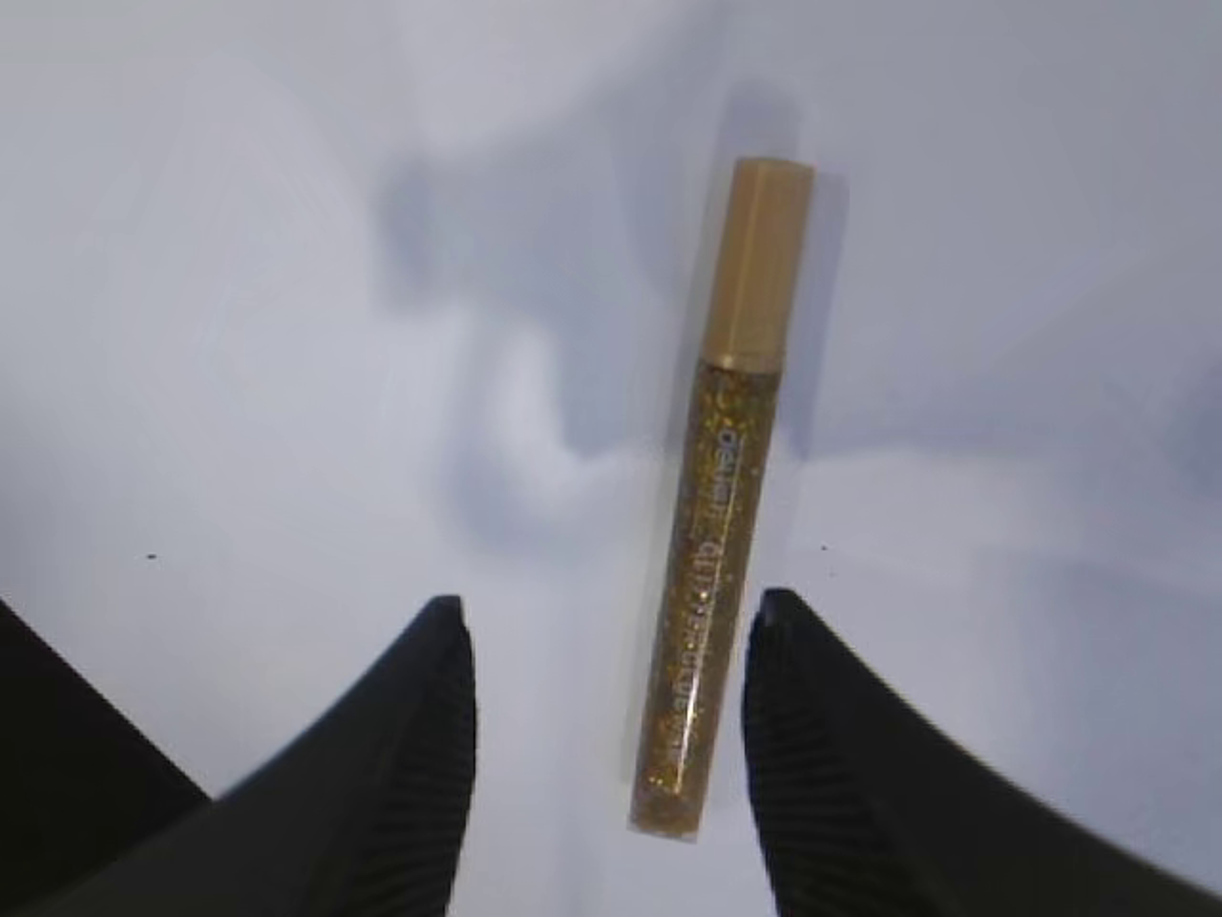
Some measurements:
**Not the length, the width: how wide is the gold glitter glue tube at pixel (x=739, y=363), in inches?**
approx. 0.5in

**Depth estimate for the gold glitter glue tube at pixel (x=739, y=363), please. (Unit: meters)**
approx. 0.151m

